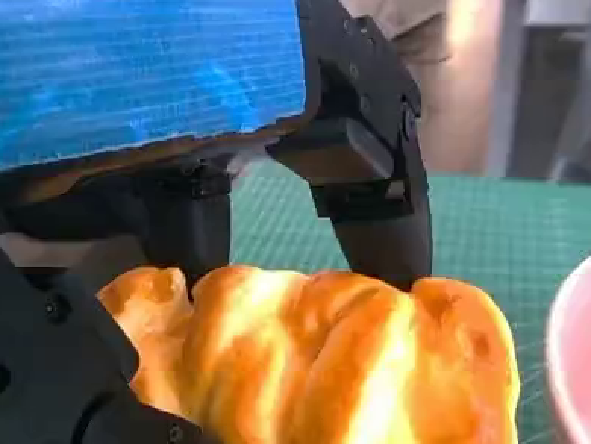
point (402, 20) depth value: 2.758 m
point (288, 250)-point (182, 382) closer to camera: point (182, 382)
distance camera to point (458, 52): 2.815 m
farthest of point (552, 334) and point (261, 199): point (261, 199)
true distance point (261, 199) to point (590, 235): 0.250 m
point (590, 235) z distance from camera: 0.419 m
point (402, 20) → point (552, 334) length: 2.756 m
